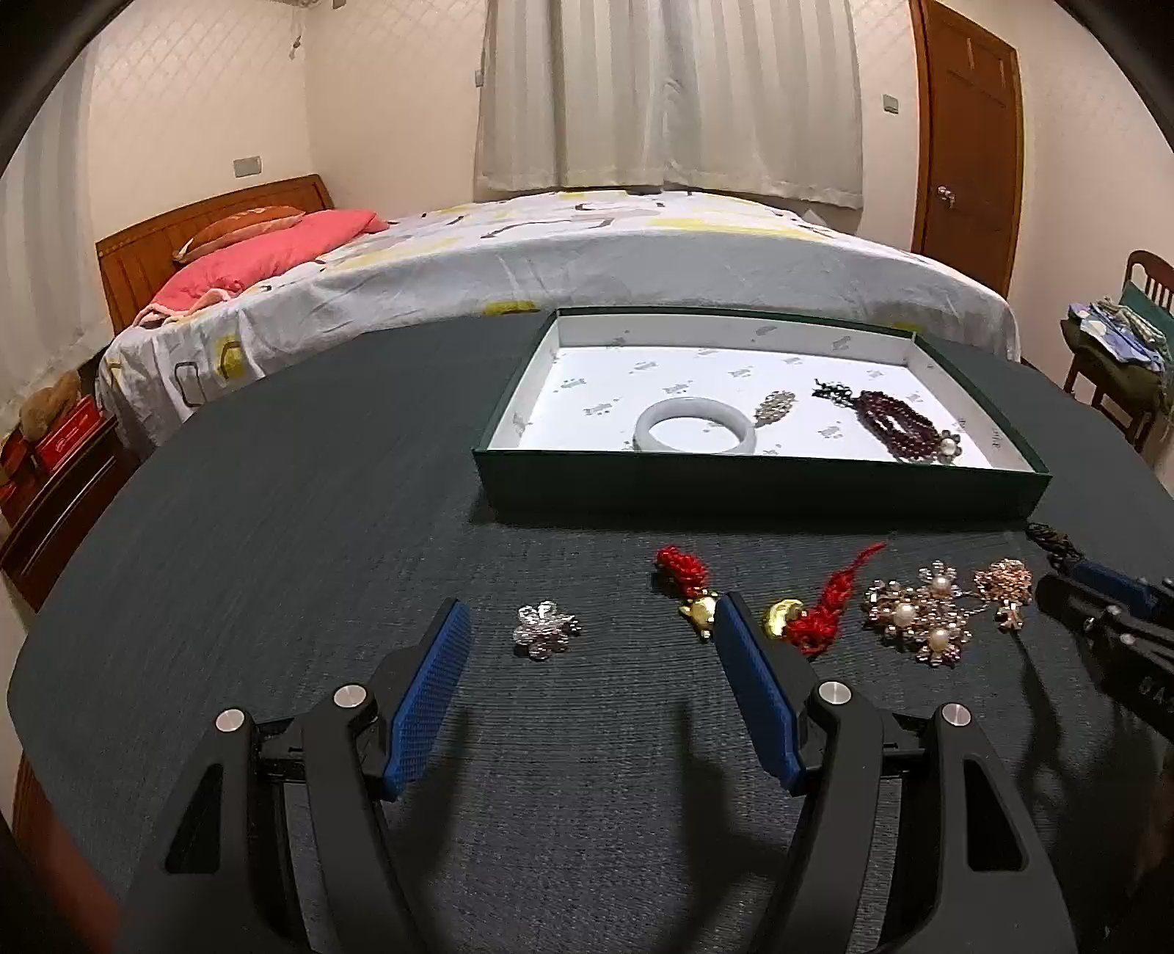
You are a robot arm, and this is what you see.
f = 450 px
Would it be wrong to deny that the small oval brooch at (775, 406) is to the left of the silver flower brooch at (545, 630), from the camera's perspective?
No.

Reading the picture like a line of English text, which of the silver flower brooch at (545, 630) or the small oval brooch at (775, 406) would you reach first?
The silver flower brooch.

Which would a lidar pulse from the camera bounce back from later: the small oval brooch at (775, 406) or the silver flower brooch at (545, 630)?
The small oval brooch.

After rotating the image 180 degrees, would the silver flower brooch at (545, 630) be shown higher than the small oval brooch at (775, 406)?
Yes.

